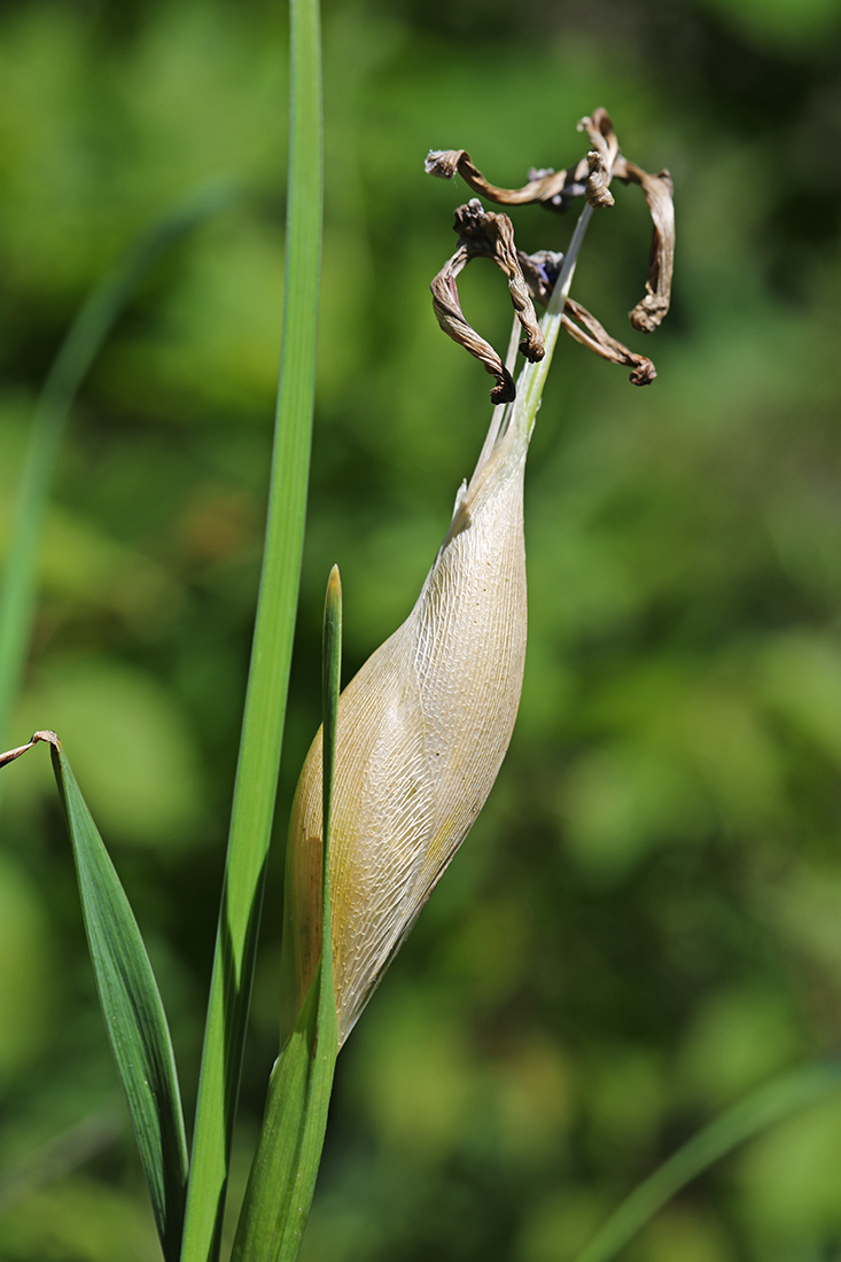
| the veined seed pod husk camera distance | 11.2 centimetres |
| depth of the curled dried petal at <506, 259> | 11.5 centimetres |
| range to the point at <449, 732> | 11.2 centimetres |
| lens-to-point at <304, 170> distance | 11.5 centimetres |
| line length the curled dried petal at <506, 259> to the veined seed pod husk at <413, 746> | 4.0 centimetres |
